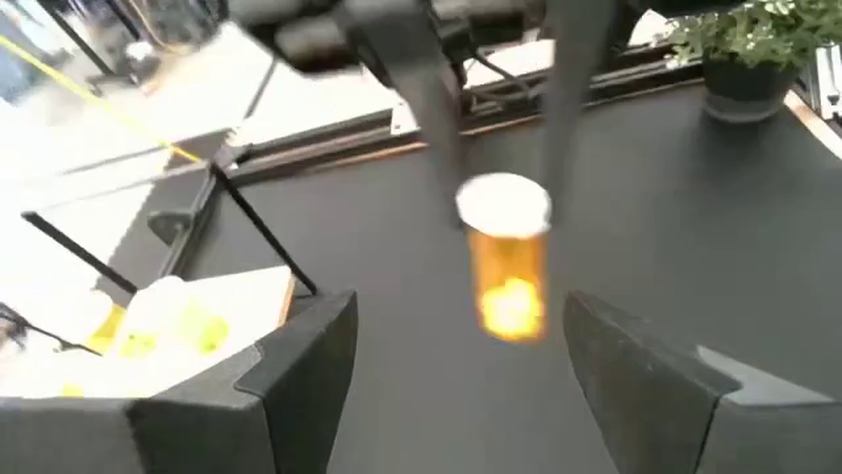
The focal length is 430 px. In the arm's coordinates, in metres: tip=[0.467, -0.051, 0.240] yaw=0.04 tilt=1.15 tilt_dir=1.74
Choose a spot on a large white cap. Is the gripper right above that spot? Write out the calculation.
Large white cap: pixel (504, 204)
Where the gripper would land: below the picture
Error right in the picture ~ 0.016 m
Error up in the picture ~ 0.049 m
Picture right, in the arm's axes = (cos(yaw), sin(yaw)) = (cos(0.04), sin(0.04)) = (0.999, 0.040)
Picture up, in the arm's axes = (-sin(yaw), cos(yaw)) = (-0.040, 0.999)
Move = error right * picture right + error up * picture up = 0.016 * (0.999, 0.040) + 0.049 * (-0.040, 0.999) = (0.014, 0.050) m
Target = tip + move = (0.467, -0.051) + (0.014, 0.050) = (0.481, -0.001) m
Distance to move = sqrt(0.014**2 + 0.050**2) = 0.052 m
Lined up (within 0.02 m)? 0.052 >= 0.02, so no
